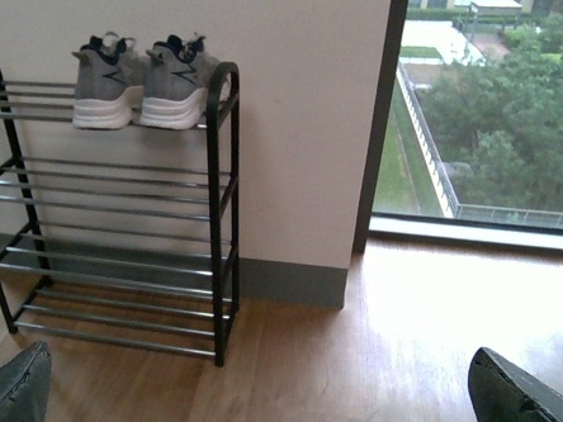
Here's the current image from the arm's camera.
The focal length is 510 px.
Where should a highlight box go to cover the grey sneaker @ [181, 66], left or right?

left

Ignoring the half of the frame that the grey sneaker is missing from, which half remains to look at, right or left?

left

